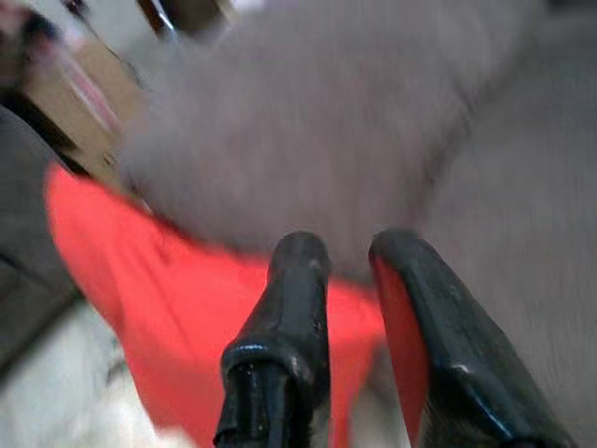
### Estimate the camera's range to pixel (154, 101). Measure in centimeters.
It's 34.3 cm away.

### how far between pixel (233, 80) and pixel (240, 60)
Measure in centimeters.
approx 2.5 cm

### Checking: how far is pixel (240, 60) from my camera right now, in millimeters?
Approximately 329 mm.

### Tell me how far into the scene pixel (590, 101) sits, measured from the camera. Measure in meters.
Depth: 0.361 m.

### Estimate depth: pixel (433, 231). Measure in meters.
Looks like 0.336 m.

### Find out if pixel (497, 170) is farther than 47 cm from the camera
no

